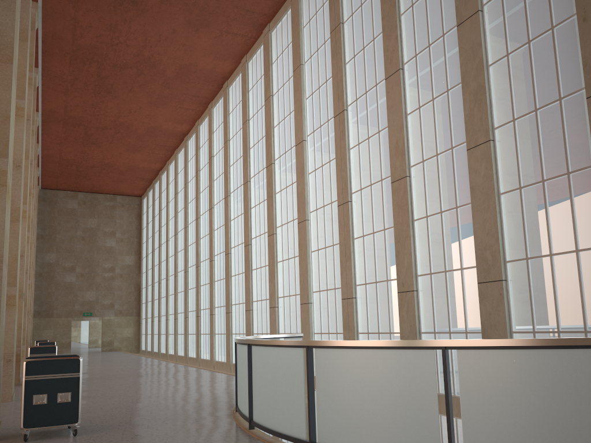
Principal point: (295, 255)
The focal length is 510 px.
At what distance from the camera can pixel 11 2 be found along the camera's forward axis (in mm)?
10961

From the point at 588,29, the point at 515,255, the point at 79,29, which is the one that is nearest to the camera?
the point at 588,29

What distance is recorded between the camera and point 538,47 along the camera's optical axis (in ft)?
38.4

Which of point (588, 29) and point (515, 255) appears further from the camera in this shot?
point (515, 255)

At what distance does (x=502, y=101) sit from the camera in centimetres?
1260

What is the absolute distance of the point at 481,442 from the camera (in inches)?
238

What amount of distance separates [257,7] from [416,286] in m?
16.9

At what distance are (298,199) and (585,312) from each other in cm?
1365

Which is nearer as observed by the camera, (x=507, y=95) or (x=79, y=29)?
(x=507, y=95)

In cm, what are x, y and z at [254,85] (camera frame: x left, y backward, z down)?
(221, -2778, -924)

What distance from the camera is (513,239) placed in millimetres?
12142

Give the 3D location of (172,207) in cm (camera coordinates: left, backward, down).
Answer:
(1084, -4493, -414)

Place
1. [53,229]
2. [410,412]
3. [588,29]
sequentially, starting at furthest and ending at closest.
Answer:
1. [53,229]
2. [588,29]
3. [410,412]

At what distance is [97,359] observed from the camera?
38.8 metres

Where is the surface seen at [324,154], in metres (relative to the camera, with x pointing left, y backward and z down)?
(-1.17, -20.59, -4.06)

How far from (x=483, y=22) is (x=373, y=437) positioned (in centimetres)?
1119

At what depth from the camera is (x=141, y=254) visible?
57.2 m

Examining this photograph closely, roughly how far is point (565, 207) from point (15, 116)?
16.4 metres

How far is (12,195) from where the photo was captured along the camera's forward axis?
645 inches

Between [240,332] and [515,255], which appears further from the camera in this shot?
[240,332]

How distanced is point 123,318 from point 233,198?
104 feet

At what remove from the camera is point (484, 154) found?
1286 centimetres

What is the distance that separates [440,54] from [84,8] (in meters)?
18.3
